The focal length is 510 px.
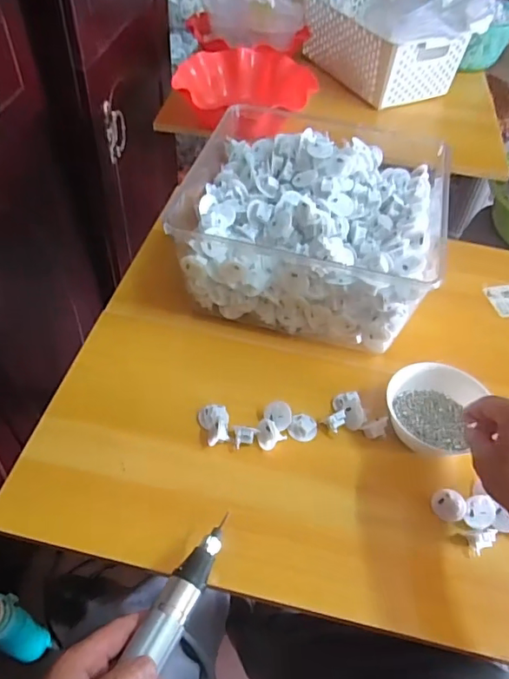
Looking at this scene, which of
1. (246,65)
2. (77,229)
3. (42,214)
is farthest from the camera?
(246,65)

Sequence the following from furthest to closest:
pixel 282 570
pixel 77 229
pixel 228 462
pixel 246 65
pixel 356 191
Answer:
1. pixel 246 65
2. pixel 77 229
3. pixel 356 191
4. pixel 228 462
5. pixel 282 570

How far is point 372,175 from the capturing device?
69.0cm

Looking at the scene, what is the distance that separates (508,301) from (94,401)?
56.6 cm

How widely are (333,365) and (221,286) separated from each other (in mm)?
167

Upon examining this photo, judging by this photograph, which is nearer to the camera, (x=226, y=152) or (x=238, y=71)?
(x=226, y=152)

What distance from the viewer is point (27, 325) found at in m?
0.754

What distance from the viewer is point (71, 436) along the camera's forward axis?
0.527 meters

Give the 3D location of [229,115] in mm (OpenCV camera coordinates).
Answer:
(-34, -294, 721)

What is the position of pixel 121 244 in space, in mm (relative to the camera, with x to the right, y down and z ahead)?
(-241, -167, 944)

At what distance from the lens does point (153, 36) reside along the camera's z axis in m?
0.896

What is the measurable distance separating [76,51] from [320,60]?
0.513m

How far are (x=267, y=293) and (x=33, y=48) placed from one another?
39.8cm

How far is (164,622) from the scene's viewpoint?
36.6 cm

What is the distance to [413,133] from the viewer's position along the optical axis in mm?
954

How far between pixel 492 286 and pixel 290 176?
324mm

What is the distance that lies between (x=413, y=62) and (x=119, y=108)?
484mm

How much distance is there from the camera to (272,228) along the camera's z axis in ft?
2.044

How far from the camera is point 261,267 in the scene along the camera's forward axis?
61.5 cm

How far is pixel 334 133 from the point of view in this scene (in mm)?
749

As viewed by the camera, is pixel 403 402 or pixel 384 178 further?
pixel 384 178

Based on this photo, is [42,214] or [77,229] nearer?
[42,214]

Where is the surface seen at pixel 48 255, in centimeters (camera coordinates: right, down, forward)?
(-30.6, -12.1, 77.4)
